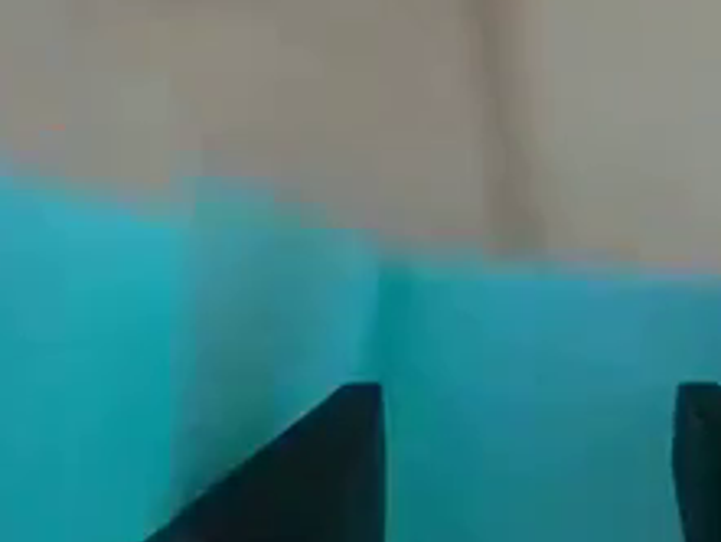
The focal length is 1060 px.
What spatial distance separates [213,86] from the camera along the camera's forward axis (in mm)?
170

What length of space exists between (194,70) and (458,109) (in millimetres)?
43

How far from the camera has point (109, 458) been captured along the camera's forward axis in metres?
0.156

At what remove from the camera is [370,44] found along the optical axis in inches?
6.63

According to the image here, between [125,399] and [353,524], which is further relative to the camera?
[125,399]

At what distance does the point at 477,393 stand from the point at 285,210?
42 mm

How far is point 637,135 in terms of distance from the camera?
16.3cm

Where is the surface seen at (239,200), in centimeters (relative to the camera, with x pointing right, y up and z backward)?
(-1.9, 1.1, -16.7)

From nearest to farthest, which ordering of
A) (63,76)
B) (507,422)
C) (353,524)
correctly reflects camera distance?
1. (353,524)
2. (507,422)
3. (63,76)

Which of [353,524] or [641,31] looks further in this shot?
[641,31]

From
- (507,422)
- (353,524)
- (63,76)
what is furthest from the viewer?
(63,76)

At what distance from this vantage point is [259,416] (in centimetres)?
15.5

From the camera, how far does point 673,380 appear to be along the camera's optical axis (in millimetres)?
153

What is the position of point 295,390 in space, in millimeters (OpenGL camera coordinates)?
(-9, -17, -155)

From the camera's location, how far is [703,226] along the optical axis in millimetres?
160

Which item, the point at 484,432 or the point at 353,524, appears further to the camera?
the point at 484,432

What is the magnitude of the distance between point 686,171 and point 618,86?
1.7 cm

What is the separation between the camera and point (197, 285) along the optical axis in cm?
15.9

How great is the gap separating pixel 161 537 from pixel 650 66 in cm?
11.9

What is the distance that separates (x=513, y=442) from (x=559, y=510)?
0.012m

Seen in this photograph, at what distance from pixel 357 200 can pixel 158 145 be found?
0.033 metres

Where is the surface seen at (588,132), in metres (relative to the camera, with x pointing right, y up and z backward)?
(0.036, 0.022, -0.164)

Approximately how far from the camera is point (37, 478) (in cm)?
15.7
